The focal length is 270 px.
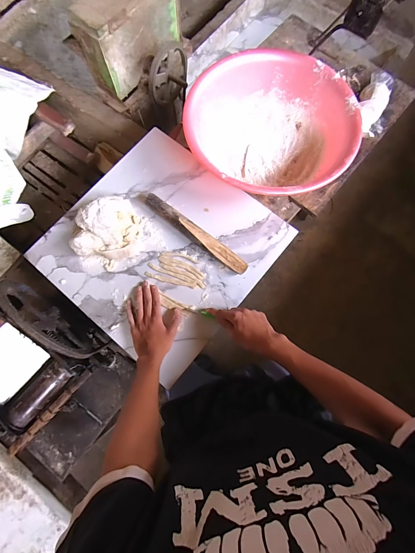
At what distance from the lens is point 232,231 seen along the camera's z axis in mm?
694

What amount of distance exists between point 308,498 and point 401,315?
1.65 meters

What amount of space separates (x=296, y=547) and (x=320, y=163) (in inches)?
28.99

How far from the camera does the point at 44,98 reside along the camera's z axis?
98.6cm

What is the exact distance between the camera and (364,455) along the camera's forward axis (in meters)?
0.28

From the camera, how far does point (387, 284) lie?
63.36 inches

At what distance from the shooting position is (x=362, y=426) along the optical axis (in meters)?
0.40

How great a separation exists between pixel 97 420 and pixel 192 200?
0.68 metres

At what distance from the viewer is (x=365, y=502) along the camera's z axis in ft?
0.79

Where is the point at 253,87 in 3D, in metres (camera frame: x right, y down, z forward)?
(0.131, -0.534, 0.770)

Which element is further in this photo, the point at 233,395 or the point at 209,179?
the point at 209,179

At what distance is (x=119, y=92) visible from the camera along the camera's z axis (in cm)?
96.2

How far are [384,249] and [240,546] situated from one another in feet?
5.81

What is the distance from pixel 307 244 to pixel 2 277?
4.725 ft

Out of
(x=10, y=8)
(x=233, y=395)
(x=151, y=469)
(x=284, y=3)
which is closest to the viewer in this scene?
(x=151, y=469)

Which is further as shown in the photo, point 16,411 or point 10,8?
point 10,8

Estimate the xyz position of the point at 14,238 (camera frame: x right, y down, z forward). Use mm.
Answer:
(-739, -147, 1043)

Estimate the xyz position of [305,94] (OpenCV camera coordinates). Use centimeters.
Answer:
(26.6, -49.2, 73.7)

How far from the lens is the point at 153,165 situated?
2.389 feet

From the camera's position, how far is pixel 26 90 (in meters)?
0.95

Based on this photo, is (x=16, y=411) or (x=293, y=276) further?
(x=293, y=276)

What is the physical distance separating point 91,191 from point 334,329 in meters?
1.42

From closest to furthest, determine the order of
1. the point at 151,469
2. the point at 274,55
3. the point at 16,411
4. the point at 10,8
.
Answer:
the point at 151,469 < the point at 16,411 < the point at 274,55 < the point at 10,8
